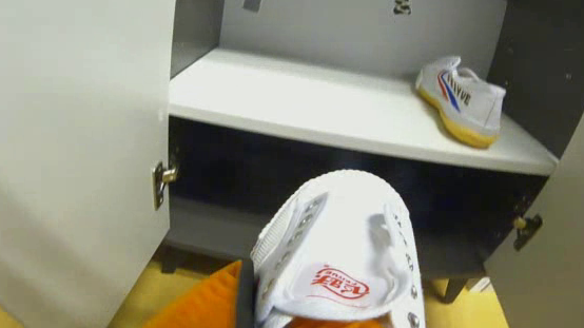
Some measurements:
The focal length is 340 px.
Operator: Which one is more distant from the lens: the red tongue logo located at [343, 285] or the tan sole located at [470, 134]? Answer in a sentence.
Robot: Between the red tongue logo located at [343, 285] and the tan sole located at [470, 134], the one lying at greater depth is the tan sole.
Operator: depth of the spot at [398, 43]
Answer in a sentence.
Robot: The estimated depth of the spot at [398, 43] from the camera is 520mm.
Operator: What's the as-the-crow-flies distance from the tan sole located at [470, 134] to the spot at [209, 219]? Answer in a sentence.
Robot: The distance from the tan sole located at [470, 134] to the spot at [209, 219] is 343mm.
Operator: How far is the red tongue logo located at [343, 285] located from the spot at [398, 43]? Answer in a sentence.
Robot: The vector from the red tongue logo located at [343, 285] to the spot at [398, 43] has a length of 517mm.
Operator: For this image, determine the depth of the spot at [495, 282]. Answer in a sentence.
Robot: The scene depth at the spot at [495, 282] is 375mm.
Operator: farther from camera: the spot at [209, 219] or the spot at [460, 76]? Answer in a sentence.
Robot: Of the spot at [209, 219] and the spot at [460, 76], the one farther from the camera is the spot at [209, 219].
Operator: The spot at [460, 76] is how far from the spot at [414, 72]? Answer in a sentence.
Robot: Taking depth into account, the spot at [414, 72] and the spot at [460, 76] are 204mm apart.
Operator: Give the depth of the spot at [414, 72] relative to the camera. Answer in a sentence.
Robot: The photo places the spot at [414, 72] at a depth of 551mm.
